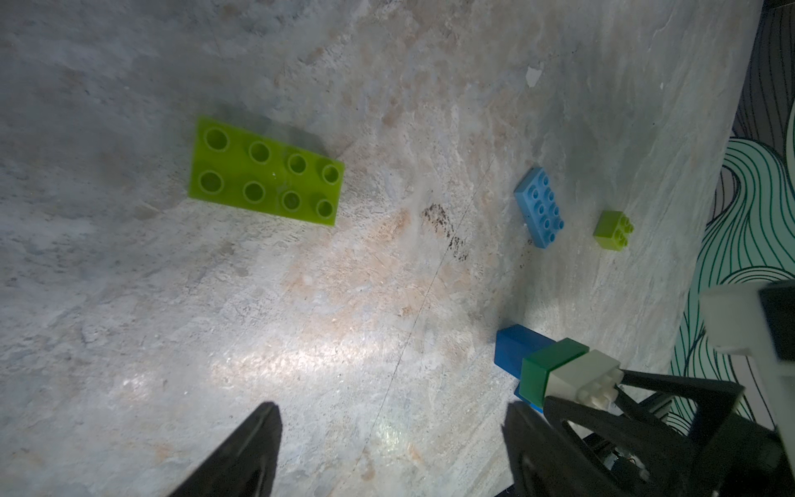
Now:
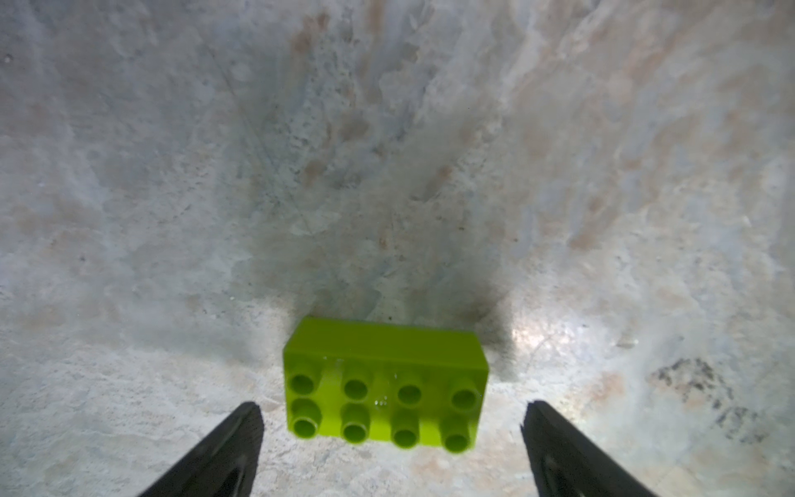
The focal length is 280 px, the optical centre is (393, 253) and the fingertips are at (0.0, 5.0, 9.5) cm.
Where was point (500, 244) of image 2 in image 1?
[349, 108]
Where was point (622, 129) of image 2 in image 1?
[402, 66]
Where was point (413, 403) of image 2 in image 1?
[300, 172]
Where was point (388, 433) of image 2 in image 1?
[278, 200]
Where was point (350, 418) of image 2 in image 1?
[252, 178]
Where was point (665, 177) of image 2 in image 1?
[419, 98]
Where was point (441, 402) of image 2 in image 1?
[317, 176]
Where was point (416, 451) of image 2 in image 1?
[287, 267]
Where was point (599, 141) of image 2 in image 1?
[394, 68]
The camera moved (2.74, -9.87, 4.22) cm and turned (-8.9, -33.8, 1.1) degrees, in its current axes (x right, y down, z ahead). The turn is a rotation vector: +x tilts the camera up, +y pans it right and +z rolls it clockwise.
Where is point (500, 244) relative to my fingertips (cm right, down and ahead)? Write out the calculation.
Same point in image 1: (349, 108)
Lens distortion: small, but non-square pixels can throw off triangulation
Estimated depth ≈ 9.2 cm
Right of the camera = (x - centre x) * depth / focal length = (500 - 393) * 9.2 / 280 = 3.5 cm
Down from the camera = (y - centre y) * depth / focal length = (244 - 253) * 9.2 / 280 = -0.3 cm
From the fingertips = (right, down, depth) - fingertips = (3.5, -0.3, 9.2) - (0.0, 5.0, 9.5) = (3.5, -5.3, -0.3) cm
Between the fingers? no
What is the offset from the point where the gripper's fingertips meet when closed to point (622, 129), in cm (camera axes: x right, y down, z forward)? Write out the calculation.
Same point in image 1: (402, 66)
Lens distortion: small, but non-square pixels can throw off triangulation
Estimated depth ≈ 8.0 cm
Right of the camera ≈ 6.6 cm
Down from the camera ≈ -3.3 cm
From the fingertips = (right, down, depth) - fingertips = (6.6, -3.3, 8.0) - (0.0, 5.0, 9.5) = (6.6, -8.3, -1.5) cm
Between the fingers? no
